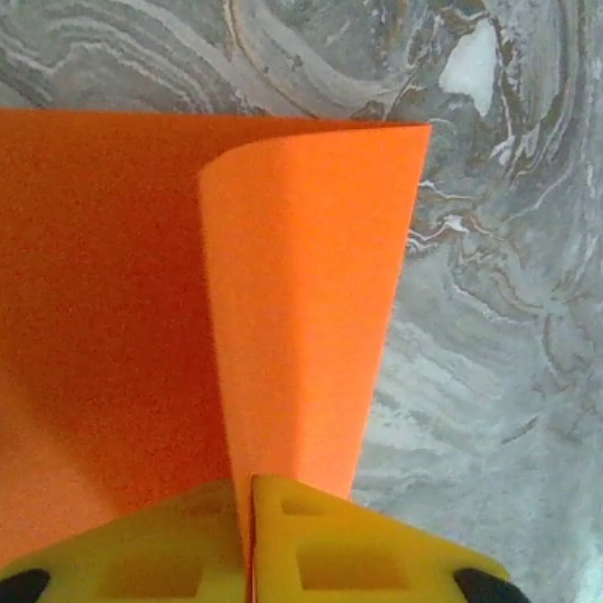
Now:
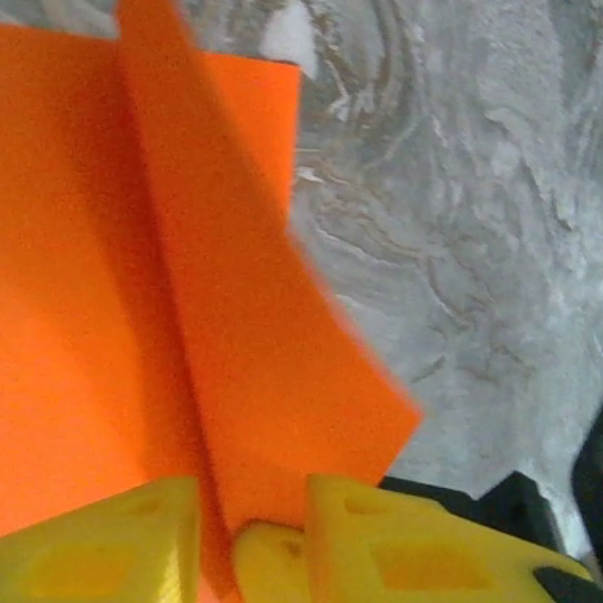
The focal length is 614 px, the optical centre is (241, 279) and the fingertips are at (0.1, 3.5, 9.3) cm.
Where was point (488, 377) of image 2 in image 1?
[572, 438]
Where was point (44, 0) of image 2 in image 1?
[225, 6]
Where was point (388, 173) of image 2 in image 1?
[532, 224]
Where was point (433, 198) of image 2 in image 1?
[568, 252]
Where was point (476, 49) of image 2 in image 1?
out of view
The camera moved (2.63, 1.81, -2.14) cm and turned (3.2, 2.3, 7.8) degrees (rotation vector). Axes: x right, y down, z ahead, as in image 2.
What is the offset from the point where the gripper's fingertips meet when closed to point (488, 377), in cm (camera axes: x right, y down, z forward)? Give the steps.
Match in image 1: (572, 438)
Lens distortion: small
Corrected for the turn = (572, 438) rotated by (-3.2, -2.3, -7.8) degrees = (566, 426)
Shift in x = 566 − 488 = 78 px
Pixels from centre = 566 − 241 = 325 px
Depth = (focal length × move right − pixels from centre × move ahead) / shift = (614 × 2.63 − 325 × (-2.14)) / 78 = (1614.82 − (-695.5)) / 78 = 2310.32 / 78 = 29.6 cm
Right of the camera = (x − centre x) × depth / focal length = (488 − 241) × 29.6 / 614 = 11.9 cm
Down from the camera = (y − centre y) × depth / focal length = (377 − 279) × 29.6 / 614 = 4.7 cm
From the fingertips = (right, down, depth) − fingertips = (11.9, 4.7, 29.6) − (0.1, 3.5, 9.3) = (11.8, 1.2, 20.3) cm
Between the fingers? no
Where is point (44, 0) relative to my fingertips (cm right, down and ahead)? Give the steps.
Match in image 1: (225, 6)
Lens distortion: small
Corrected for the turn = (225, 6) rotated by (-3.2, -2.3, -7.8) degrees = (167, 51)
Shift in x = 167 − 44 = 123 px
Pixels from centre = 167 − 241 = -74 px
Depth = (focal length × move right − pixels from centre × move ahead) / shift = (614 × 2.63 − (-74) × (-2.14)) / 123 = (1614.82 − 158.36) / 123 = 1456.46 / 123 = 11.8 cm
Right of the camera = (x − centre x) × depth / focal length = (44 − 241) × 11.8 / 614 = -3.8 cm
Down from the camera = (y − centre y) × depth / focal length = (0 − 279) × 11.8 / 614 = -5.4 cm
From the fingertips = (right, down, depth) − fingertips = (-3.8, -5.4, 11.8) − (0.1, 3.5, 9.3) = (-3.9, -8.9, 2.5) cm
Between the fingers? no
